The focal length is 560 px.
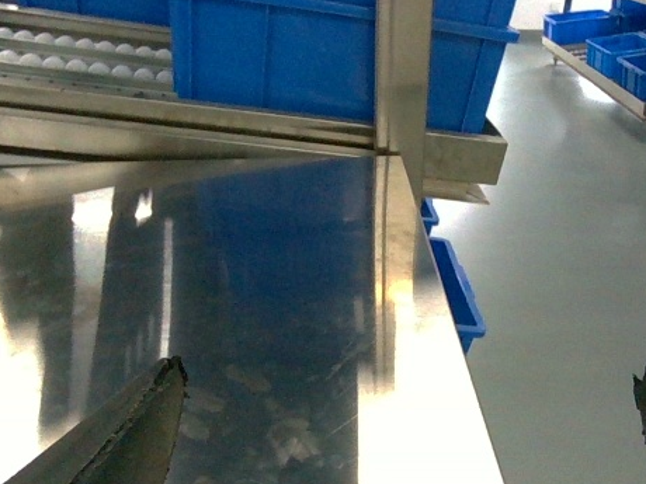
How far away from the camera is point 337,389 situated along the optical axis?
386mm

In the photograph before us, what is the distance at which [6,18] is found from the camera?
114.0 cm

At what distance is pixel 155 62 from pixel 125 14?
0.770ft

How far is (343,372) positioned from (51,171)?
522mm

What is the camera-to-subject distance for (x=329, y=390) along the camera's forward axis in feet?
1.266

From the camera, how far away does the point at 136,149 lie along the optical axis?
766 millimetres

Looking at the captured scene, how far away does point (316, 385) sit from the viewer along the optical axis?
0.391 m

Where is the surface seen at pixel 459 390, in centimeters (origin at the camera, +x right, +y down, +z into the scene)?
(9.4, 10.2, 37.9)

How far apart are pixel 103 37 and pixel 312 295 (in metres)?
0.914

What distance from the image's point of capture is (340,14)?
74.5 cm

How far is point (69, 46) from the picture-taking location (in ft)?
3.502

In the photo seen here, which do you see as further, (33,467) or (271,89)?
(271,89)

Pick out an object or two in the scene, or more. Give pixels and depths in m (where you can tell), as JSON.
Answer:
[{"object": "steel table", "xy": [247, 292]}, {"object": "steel post", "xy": [407, 23], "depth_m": 0.669}]

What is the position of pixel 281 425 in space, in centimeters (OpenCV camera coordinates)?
(-2.6, 11.8, 36.0)

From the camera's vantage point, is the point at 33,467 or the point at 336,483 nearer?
the point at 33,467

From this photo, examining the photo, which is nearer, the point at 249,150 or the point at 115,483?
the point at 115,483

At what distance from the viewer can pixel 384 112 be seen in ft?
2.395

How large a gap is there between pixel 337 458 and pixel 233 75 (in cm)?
61.4
